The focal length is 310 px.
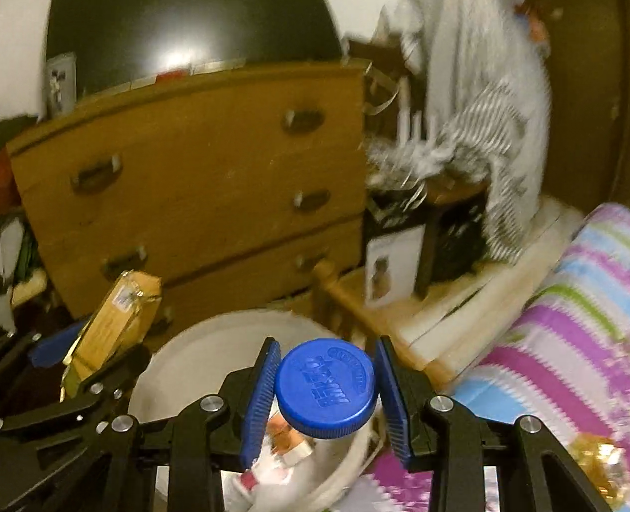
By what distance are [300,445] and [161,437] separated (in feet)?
1.06

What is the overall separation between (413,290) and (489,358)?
2.553 ft

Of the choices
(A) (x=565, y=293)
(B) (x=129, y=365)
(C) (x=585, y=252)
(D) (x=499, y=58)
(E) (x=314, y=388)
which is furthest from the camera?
(D) (x=499, y=58)

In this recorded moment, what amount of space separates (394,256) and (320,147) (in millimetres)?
466

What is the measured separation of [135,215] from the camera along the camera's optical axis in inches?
19.95

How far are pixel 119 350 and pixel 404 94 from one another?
1321 mm

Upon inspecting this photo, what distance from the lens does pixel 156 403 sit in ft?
0.92

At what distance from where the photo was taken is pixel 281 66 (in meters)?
0.53

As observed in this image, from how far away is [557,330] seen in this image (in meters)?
0.32

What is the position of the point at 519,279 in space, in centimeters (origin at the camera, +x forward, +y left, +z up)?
(115.9, -91.0, -9.5)

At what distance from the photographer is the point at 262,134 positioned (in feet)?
1.91

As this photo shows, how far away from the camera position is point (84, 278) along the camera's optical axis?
0.48 m

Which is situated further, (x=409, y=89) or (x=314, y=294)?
(x=409, y=89)

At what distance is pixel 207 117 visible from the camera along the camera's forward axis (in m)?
0.51

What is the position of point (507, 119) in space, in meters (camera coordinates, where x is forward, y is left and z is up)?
(0.943, -0.738, 0.543)

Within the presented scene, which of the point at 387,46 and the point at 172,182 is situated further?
the point at 387,46

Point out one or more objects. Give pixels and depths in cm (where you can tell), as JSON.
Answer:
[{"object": "chair", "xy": [478, 76], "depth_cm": 92.2}, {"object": "gold carton", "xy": [120, 321], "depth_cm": 16.0}, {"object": "gold wrapper", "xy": [598, 461]}, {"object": "striped bedspread", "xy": [603, 326]}, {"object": "blue bottle cap", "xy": [325, 389], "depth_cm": 10.0}]

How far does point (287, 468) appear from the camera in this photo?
0.33 m
